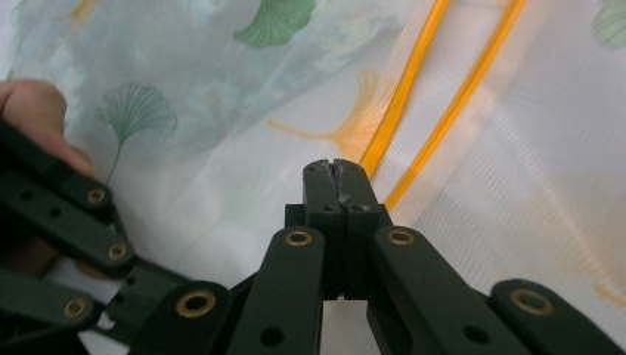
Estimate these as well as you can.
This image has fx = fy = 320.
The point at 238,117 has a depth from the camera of 0.162 meters.
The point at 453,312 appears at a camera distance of 0.050 meters.
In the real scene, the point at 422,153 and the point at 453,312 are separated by 0.083 meters, point to point.
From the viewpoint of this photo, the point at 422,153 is 0.124 meters away.
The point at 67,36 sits 0.221 meters from the camera.
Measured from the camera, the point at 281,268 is 0.061 meters away.
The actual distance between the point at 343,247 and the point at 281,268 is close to 0.023 meters.
